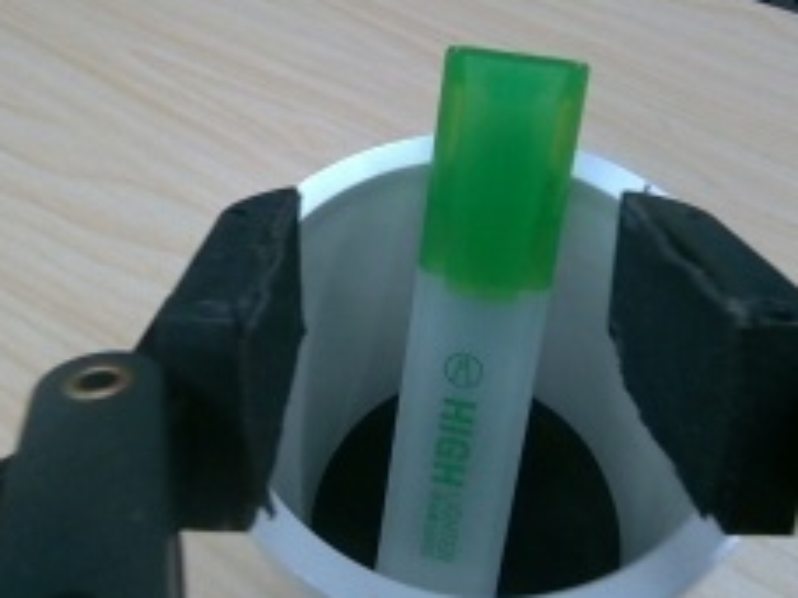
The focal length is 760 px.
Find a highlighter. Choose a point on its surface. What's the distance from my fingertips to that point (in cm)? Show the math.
Where the fingertips would meet: at (450, 243), depth ≈ 11.2 cm
Highlighter: at (491, 253), depth ≈ 9.6 cm
Forward = object depth − fingertip depth = 9.6 − 11.2 = -1.6 cm
Right of the fingertips ≈ 0.4 cm
Down from the fingertips ≈ 0.0 cm
Straight-line distance = √(forward² + right² + down²) = √((-1.6)² + 0.4² + 0.0²) = 1.6 cm
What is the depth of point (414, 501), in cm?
11.1
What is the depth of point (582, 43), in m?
0.321
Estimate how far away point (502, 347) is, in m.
0.099
